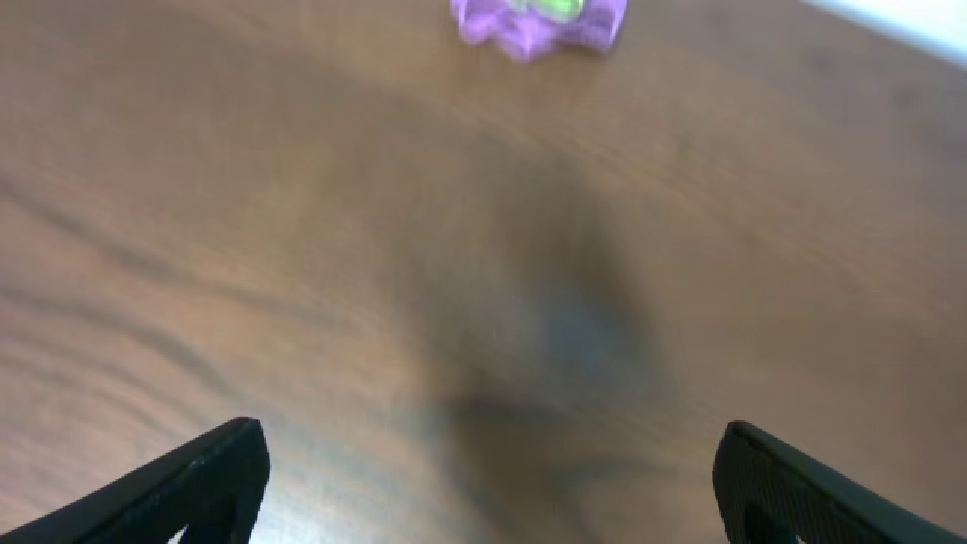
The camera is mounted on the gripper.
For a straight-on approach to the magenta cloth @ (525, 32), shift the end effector 0.031 m right and 0.073 m up.
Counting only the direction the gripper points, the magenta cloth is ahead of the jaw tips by 0.381 m.
